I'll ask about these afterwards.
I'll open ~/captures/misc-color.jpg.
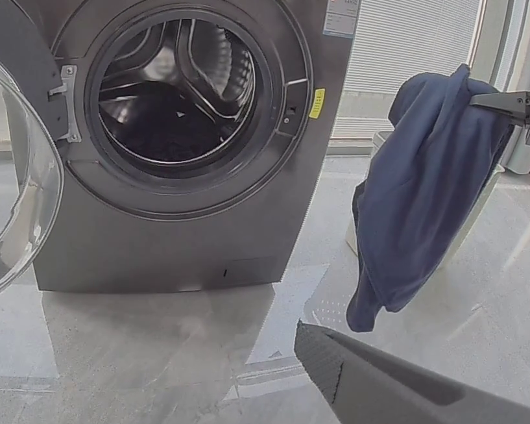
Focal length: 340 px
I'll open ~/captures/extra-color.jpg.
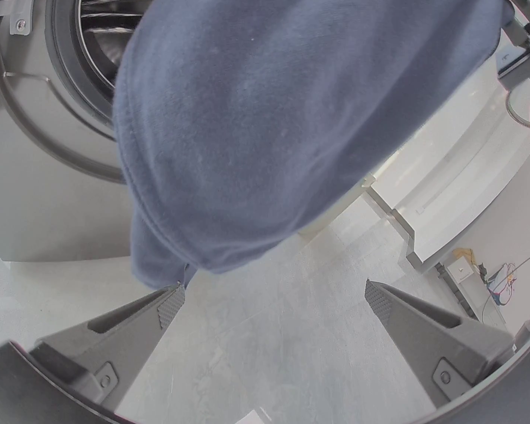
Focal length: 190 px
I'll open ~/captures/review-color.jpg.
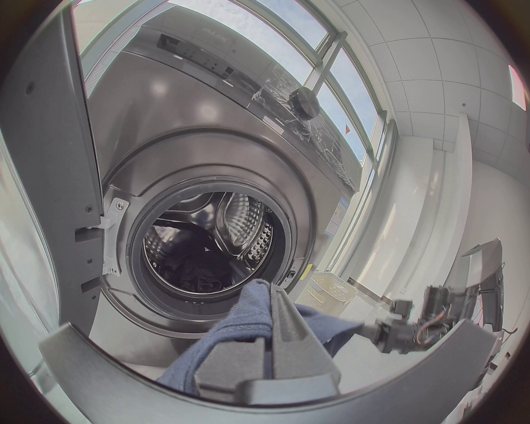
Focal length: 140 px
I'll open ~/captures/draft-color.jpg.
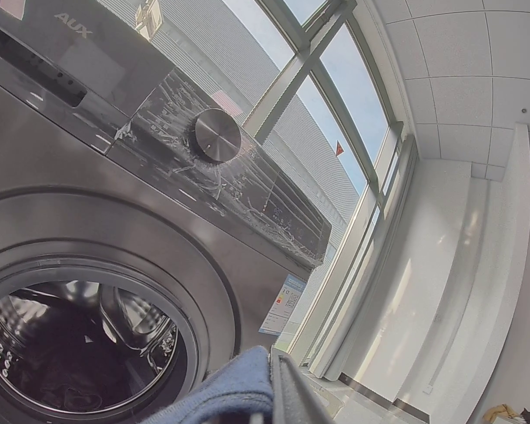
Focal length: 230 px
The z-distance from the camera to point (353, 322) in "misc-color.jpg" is 54cm.
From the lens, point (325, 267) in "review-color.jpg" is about 189cm away.
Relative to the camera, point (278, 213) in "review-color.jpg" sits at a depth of 27cm.
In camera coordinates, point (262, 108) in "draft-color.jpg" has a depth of 117cm.
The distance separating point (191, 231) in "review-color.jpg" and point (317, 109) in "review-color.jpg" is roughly 51cm.
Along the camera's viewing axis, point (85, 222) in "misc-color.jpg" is 57cm out.
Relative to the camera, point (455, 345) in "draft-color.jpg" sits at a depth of 160cm.
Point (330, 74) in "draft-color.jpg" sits 153cm from the camera.
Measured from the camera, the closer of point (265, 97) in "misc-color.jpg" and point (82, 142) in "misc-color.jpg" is point (82, 142) in "misc-color.jpg".
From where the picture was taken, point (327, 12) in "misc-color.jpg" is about 52cm away.
